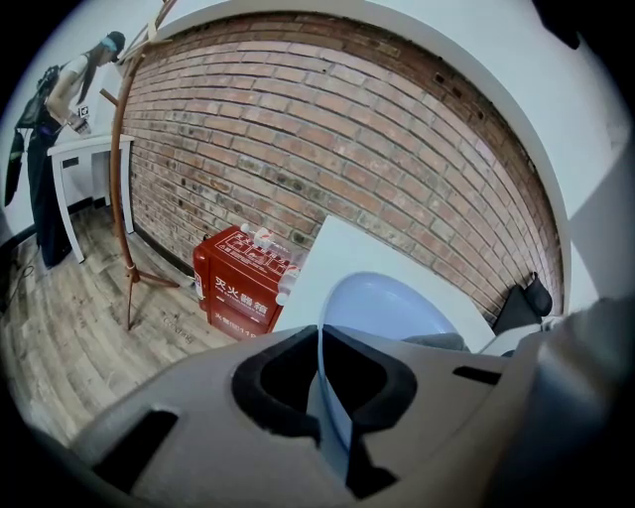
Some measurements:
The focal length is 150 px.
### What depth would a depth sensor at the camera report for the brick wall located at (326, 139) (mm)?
406 millimeters

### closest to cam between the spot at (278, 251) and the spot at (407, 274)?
The spot at (407, 274)

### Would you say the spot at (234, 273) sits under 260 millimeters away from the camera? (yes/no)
No

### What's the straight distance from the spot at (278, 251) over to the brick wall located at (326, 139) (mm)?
413 millimeters

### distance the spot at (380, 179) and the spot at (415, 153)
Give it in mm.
147 millimeters

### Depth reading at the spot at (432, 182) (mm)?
402 millimeters

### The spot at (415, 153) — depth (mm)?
375 millimeters

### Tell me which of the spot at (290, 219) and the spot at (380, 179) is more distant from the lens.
The spot at (290, 219)

